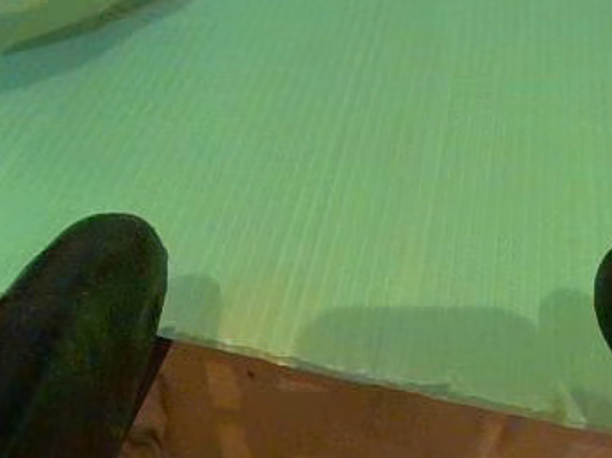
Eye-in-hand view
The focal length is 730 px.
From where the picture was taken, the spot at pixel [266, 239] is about 17.1 cm away.
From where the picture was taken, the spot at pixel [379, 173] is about 18.3 cm away.
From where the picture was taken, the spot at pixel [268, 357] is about 14.9 cm away.
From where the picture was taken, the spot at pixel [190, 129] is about 19.3 cm away.
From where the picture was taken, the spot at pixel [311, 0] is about 22.6 cm away.
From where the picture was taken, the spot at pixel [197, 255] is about 16.8 cm away.
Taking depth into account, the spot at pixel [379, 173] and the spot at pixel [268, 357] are 5.9 cm apart.
